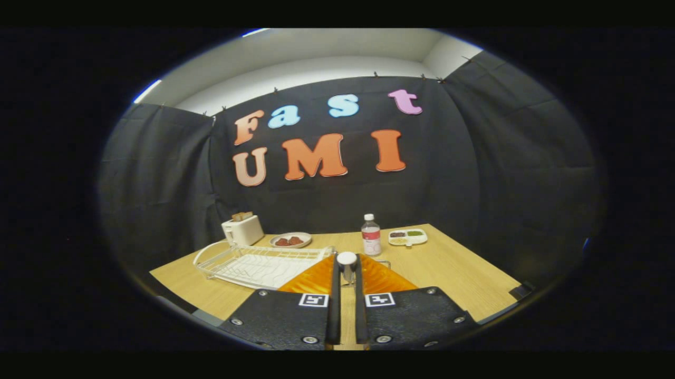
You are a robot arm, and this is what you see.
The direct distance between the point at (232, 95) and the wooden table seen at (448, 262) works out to 177.1 centimeters.
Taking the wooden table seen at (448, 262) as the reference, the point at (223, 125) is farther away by 47.9 centimeters.
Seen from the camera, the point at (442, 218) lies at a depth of 81.1 centimeters.
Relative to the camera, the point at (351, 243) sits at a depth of 71.4 centimeters.
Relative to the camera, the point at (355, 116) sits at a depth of 80.3 centimeters.
